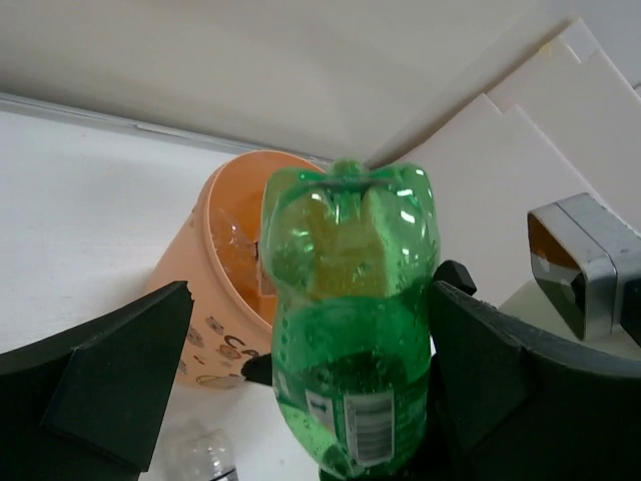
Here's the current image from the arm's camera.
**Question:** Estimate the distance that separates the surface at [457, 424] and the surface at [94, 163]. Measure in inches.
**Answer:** 24.1 inches

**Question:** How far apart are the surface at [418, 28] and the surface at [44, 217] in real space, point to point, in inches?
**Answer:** 26.2 inches

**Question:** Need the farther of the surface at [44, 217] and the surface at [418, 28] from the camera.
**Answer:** the surface at [418, 28]

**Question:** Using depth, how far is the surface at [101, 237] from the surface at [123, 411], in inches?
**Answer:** 19.4 inches

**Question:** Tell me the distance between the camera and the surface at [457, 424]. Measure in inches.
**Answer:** 4.6 inches

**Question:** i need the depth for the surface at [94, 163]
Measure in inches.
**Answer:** 22.4 inches

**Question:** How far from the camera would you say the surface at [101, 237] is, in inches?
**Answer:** 20.6 inches

